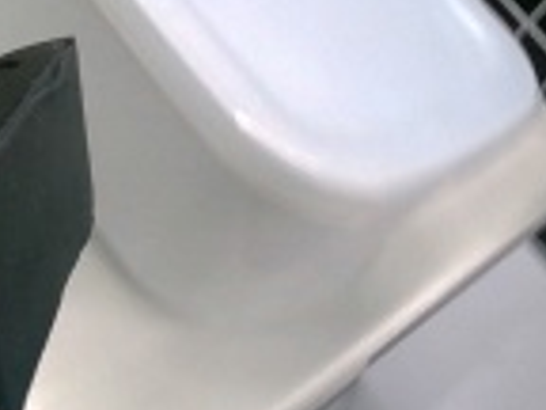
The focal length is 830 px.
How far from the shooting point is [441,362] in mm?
542

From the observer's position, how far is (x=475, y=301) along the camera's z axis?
0.598 metres

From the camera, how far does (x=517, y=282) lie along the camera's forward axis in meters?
0.641

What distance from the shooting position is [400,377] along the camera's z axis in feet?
1.685

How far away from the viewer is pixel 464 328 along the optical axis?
1.885 feet
